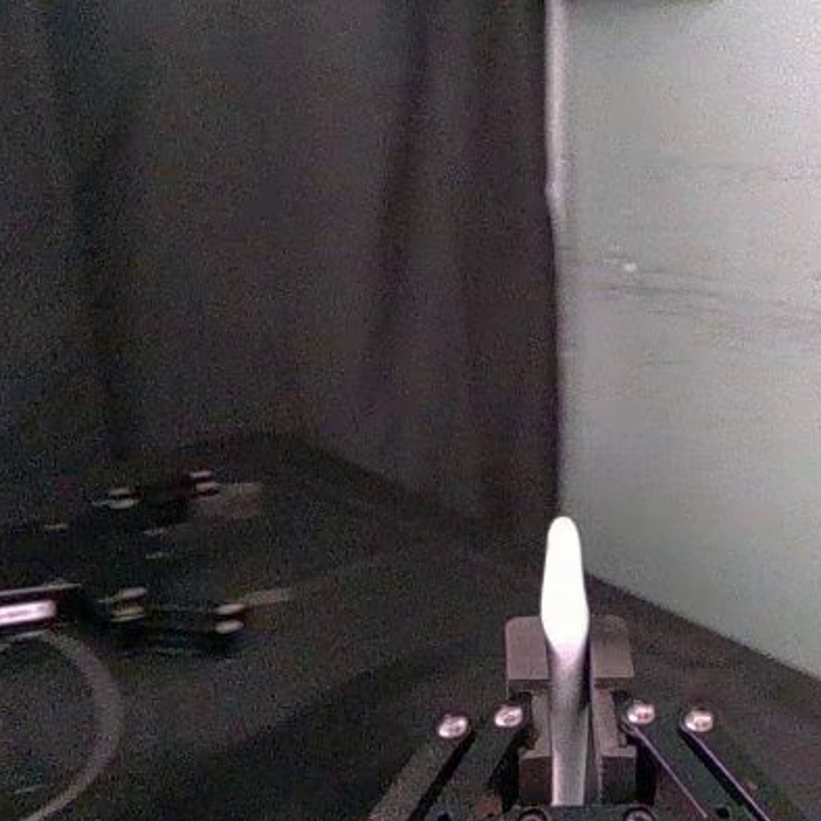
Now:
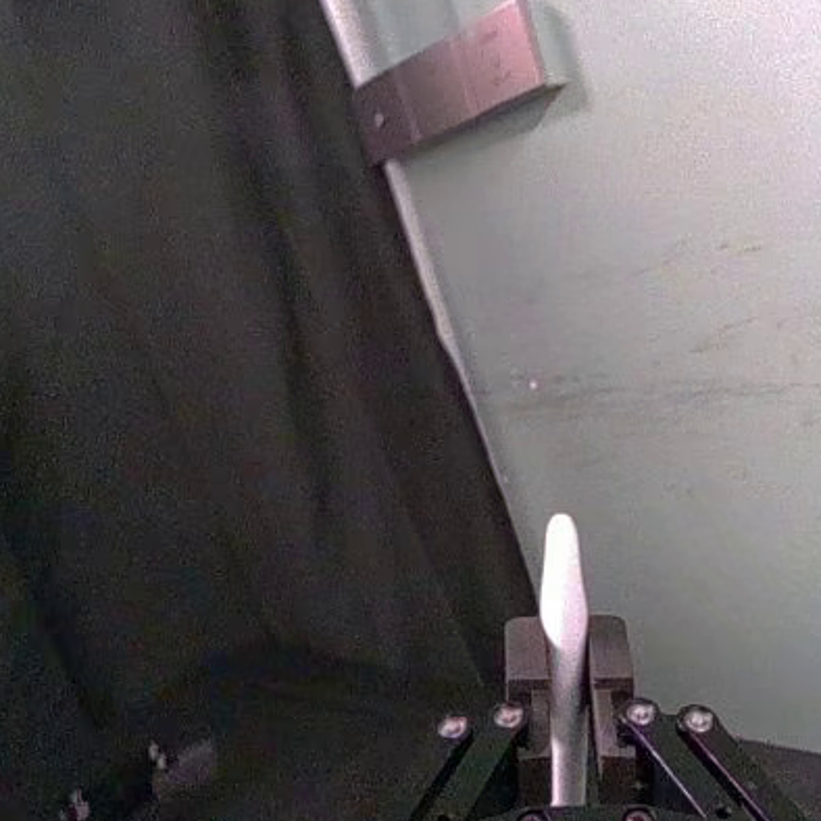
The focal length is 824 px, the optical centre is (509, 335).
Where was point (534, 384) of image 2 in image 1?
[631, 267]
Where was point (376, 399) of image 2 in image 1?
[467, 234]
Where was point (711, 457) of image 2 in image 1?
[793, 391]
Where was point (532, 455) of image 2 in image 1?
[604, 338]
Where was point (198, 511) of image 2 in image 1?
[266, 288]
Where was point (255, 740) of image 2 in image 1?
[272, 515]
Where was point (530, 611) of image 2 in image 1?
[551, 488]
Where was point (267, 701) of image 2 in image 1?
[289, 485]
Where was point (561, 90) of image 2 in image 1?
out of view
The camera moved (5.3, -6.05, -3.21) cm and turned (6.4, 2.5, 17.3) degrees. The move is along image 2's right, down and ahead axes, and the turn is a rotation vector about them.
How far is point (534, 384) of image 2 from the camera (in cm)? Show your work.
Same point in image 1: (631, 267)
Lens distortion: small
Corrected for the turn = (631, 267) rotated by (-6.4, -2.5, -17.3) degrees = (583, 330)
Shift in y = 330 − 384 = -54 px
Pixels from centre = 330 − 335 = -5 px
Depth = (focal length × move down − pixels from centre × move ahead) ÷ shift = (824 × (-6.05) − (-5) × (-3.21)) ÷ (-54) = (-4985.2 − 16.05) ÷ (-54) = -5001.25 ÷ (-54) = 92.6 cm
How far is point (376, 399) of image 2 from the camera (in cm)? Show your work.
Same point in image 1: (467, 234)
Lens distortion: small
Corrected for the turn = (467, 234) rotated by (-6.4, -2.5, -17.3) degrees = (417, 347)
Shift in y = 347 − 399 = -52 px
Pixels from centre = 347 − 335 = 12 px
Depth = (focal length × move down − pixels from centre × move ahead) ÷ shift = (824 × (-6.05) − 12 × (-3.21)) ÷ (-52) = (-4985.2 − (-38.52)) ÷ (-52) = -4946.68 ÷ (-52) = 95.1 cm
